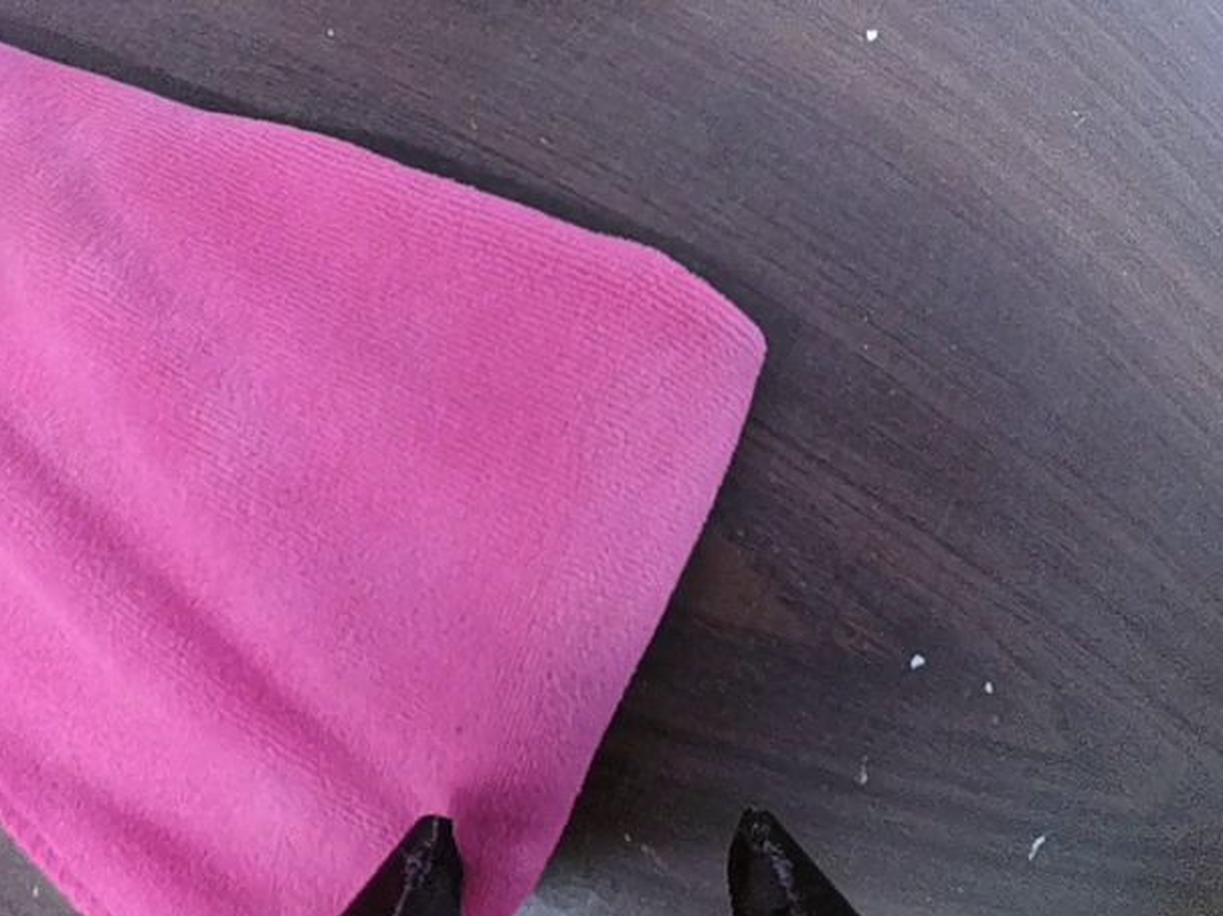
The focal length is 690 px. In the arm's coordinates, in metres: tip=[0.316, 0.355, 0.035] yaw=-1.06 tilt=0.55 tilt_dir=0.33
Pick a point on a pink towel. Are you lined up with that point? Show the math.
Pink towel: pixel (330, 449)
Going straight down, the gripper lands at: (583, 798)
Offset right in the image: about -0.042 m
Offset up in the image: about 0.062 m
Image right, in the arm's axes = (cos(yaw), sin(yaw)) = (cos(-1.06), sin(-1.06)) = (0.489, -0.872)
Image up, in the arm's axes = (-sin(yaw), cos(yaw)) = (0.872, 0.489)
Move = offset right * image right + offset up * image up = -0.042 * (0.489, -0.872) + 0.062 * (0.872, 0.489) = (0.034, 0.067) m
Goal = tip + move = (0.316, 0.355) + (0.034, 0.067) = (0.350, 0.422) m
Distance to move = sqrt(0.034^2 + 0.067^2) = 0.075 m
Lined up (within 0.02 m)? 0.075 >= 0.02, so no
